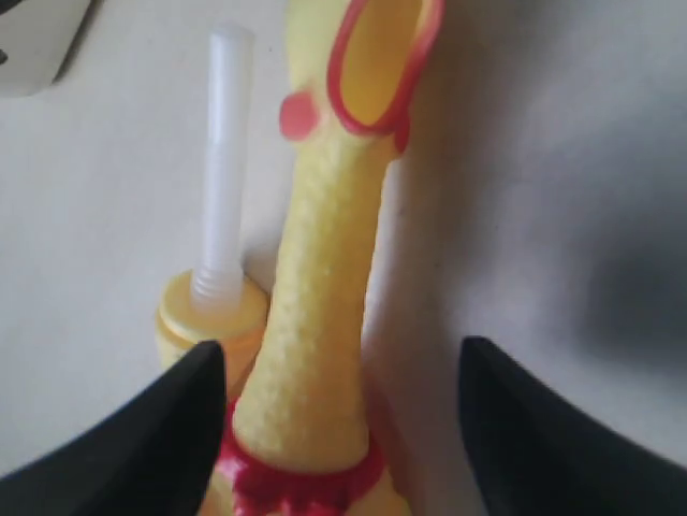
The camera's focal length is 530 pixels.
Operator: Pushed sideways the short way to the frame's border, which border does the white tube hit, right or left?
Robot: left
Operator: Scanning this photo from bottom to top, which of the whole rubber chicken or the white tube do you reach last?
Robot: the white tube
